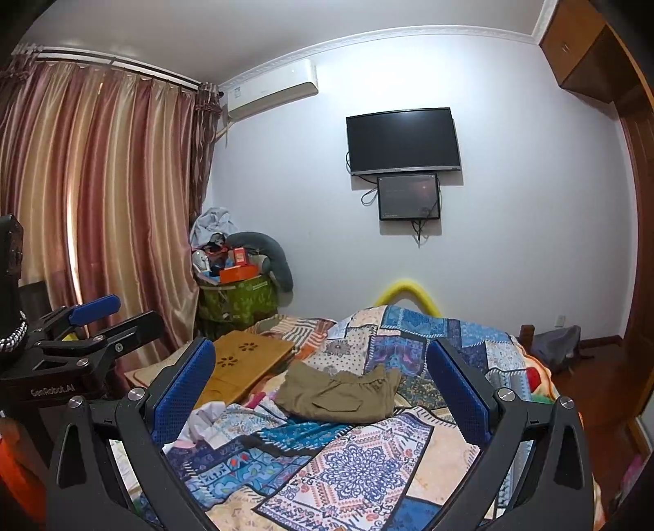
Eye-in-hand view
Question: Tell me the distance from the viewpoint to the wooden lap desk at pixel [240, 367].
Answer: Roughly 80 centimetres.

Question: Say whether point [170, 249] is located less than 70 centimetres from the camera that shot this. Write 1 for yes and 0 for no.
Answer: 0

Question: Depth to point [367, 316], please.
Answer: It's about 96 centimetres away.

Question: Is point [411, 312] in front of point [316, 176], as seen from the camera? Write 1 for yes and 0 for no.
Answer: 1

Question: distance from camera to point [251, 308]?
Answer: That's 168 centimetres.

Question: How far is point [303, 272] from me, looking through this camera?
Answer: That's 190 centimetres.

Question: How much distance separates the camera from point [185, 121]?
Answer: Maybe 170 centimetres.

